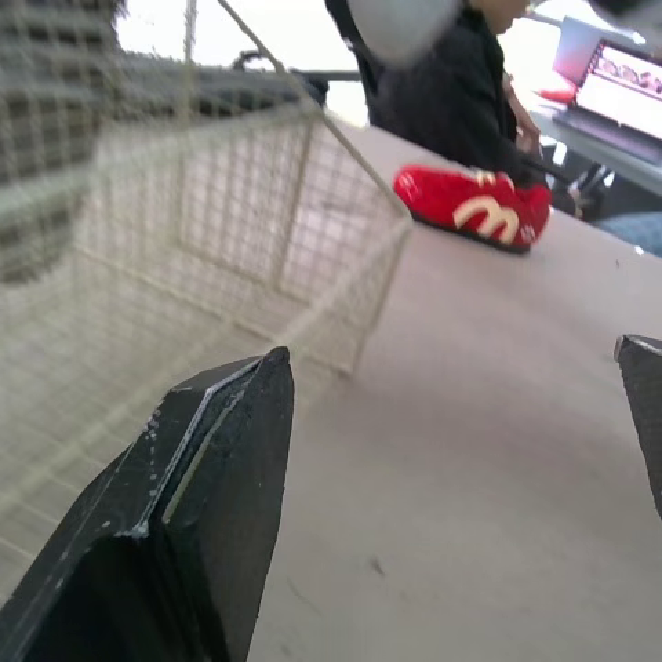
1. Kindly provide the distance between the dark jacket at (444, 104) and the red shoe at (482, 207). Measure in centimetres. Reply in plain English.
Approximately 39.3 centimetres.
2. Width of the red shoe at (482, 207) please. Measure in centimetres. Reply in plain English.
About 6.0 centimetres, judging by the image.
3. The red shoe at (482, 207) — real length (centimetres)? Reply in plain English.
Around 15.5 centimetres long.
